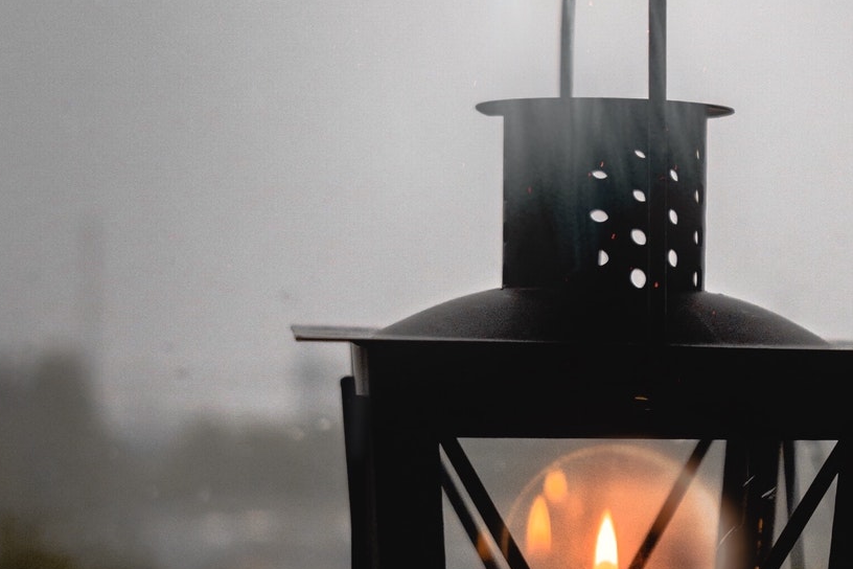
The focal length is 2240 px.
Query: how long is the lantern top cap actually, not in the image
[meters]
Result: I'd say 0.05 metres.
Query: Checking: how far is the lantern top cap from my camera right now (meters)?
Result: Maybe 0.45 metres.
